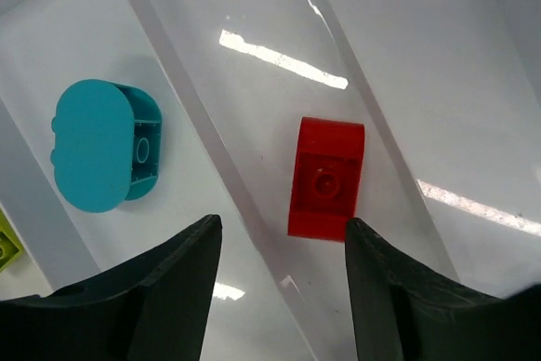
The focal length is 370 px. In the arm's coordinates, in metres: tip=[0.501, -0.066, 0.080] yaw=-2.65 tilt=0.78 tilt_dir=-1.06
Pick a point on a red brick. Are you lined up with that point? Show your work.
Red brick: pixel (325, 179)
Where the gripper would land if it went straight down: (285, 204)
Error right in the picture ≈ 0.020 m
Error up in the picture ≈ 0.016 m
Picture right, in the arm's axes = (cos(yaw), sin(yaw)) = (cos(-2.65), sin(-2.65)) = (-0.882, -0.472)
Picture up, in the arm's axes = (-sin(yaw), cos(yaw)) = (0.472, -0.882)
Move = error right × picture right + error up × picture up = 0.020 × (-0.882, -0.472) + 0.016 × (0.472, -0.882) = (-0.010, -0.024) m
Target = tip + move = (0.501, -0.066) + (-0.010, -0.024) = (0.491, -0.090) m
Length of the move = √((-0.010)² + (-0.024)²) = 0.026 m
Lined up (within 0.02 m)? 0.026 ≥ 0.02, so no
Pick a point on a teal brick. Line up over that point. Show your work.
Teal brick: pixel (100, 144)
Where the gripper would land if it went straight down: (285, 204)
Error right in the picture ≈ -0.086 m
Error up in the picture ≈ 0.032 m
Picture right, in the arm's axes = (cos(yaw), sin(yaw)) = (cos(-2.65), sin(-2.65)) = (-0.882, -0.472)
Picture up, in the arm's axes = (-sin(yaw), cos(yaw)) = (0.472, -0.882)
Move = error right × picture right + error up × picture up = -0.086 × (-0.882, -0.472) + 0.032 × (0.472, -0.882) = (0.091, 0.012) m
Target = tip + move = (0.501, -0.066) + (0.091, 0.012) = (0.592, -0.054) m
Length of the move = √(0.091² + 0.012²) = 0.092 m
Lined up to begin with (within 0.02 m)? 0.092 ≥ 0.02, so no
